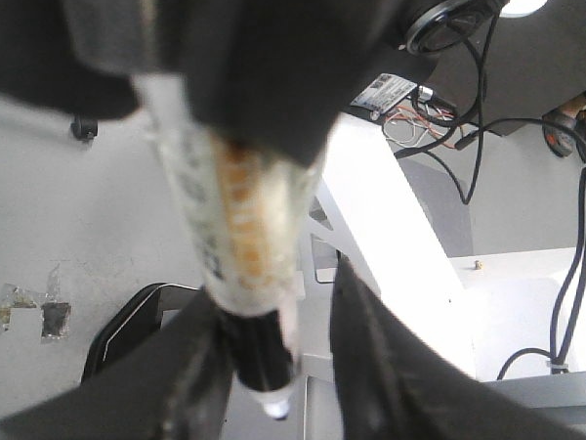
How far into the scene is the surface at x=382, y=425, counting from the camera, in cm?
7.9
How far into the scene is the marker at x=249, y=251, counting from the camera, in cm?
6.9
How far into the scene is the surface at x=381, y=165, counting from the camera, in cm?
47.4
